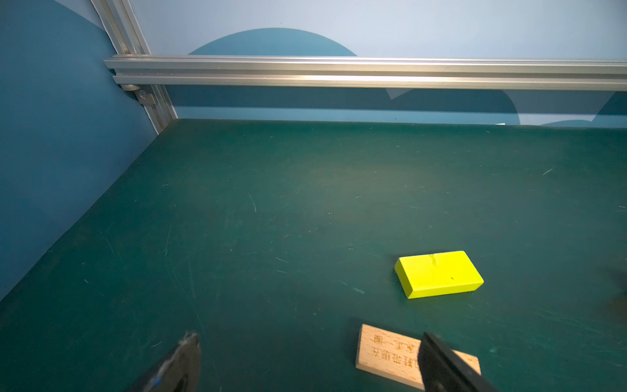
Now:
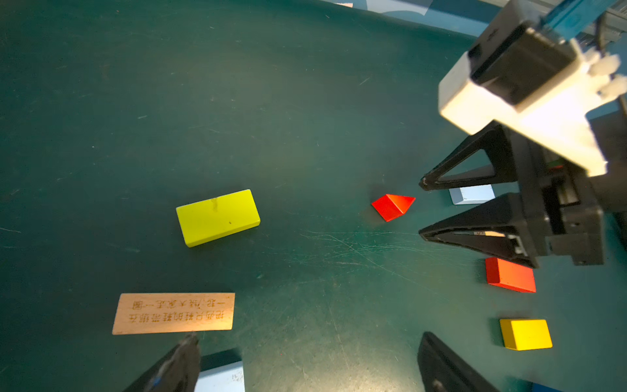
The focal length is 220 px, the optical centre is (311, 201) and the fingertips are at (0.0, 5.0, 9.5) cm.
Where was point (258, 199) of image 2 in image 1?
[474, 261]
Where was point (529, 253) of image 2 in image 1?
out of view
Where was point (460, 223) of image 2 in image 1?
out of view
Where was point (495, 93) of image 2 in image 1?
out of view
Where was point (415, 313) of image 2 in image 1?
out of view
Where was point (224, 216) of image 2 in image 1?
[444, 272]
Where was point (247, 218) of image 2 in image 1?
[468, 277]
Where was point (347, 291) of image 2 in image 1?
out of view
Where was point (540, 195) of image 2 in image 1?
out of view
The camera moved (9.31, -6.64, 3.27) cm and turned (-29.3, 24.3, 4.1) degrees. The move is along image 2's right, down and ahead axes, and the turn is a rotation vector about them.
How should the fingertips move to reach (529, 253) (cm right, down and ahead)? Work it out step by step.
In image 1: out of view, so can't triangulate
Estimated depth ~ 13.4 cm
Right of the camera ~ 13.4 cm
Down from the camera ~ 3.0 cm
Offset = (right, down, depth) - fingertips = (13.4, 3.0, 13.4) - (0.0, 5.0, 9.5) = (13.4, -2.0, 3.9) cm
Between the fingers? no
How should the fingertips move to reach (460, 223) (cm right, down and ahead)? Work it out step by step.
In image 1: out of view, so can't triangulate
Estimated depth ~ 16.1 cm
Right of the camera = (x - centre x) * depth / focal length = (460 - 311) * 16.1 / 220 = 10.9 cm
Down from the camera = (y - centre y) * depth / focal length = (223 - 201) * 16.1 / 220 = 1.6 cm
Offset = (right, down, depth) - fingertips = (10.9, 1.6, 16.1) - (0.0, 5.0, 9.5) = (10.9, -3.4, 6.6) cm
Between the fingers? no
